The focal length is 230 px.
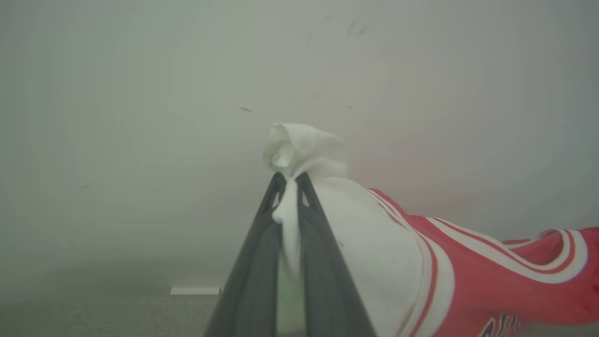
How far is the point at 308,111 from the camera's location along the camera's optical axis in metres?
0.258

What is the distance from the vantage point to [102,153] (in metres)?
0.278

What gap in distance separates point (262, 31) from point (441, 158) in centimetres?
25.7

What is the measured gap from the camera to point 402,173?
0.296m

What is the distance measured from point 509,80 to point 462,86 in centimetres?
5.7

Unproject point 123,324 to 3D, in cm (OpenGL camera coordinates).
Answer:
(-15.7, -14.8, -19.6)

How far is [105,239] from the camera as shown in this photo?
33.7 centimetres

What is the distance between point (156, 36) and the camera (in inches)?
8.73

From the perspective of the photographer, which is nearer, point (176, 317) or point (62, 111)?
point (176, 317)

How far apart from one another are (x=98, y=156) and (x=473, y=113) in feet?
1.504

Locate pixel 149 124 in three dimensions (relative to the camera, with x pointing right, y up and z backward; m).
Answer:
(-0.171, 0.042, -0.262)

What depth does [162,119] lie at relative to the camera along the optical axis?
26.0 centimetres

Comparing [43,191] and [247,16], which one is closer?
[247,16]

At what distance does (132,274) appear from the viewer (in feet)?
1.196

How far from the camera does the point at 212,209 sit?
0.317 meters

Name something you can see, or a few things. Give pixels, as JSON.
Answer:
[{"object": "garment", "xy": [486, 281]}]

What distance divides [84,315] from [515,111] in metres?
0.503

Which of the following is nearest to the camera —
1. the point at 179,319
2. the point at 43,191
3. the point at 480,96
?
the point at 179,319
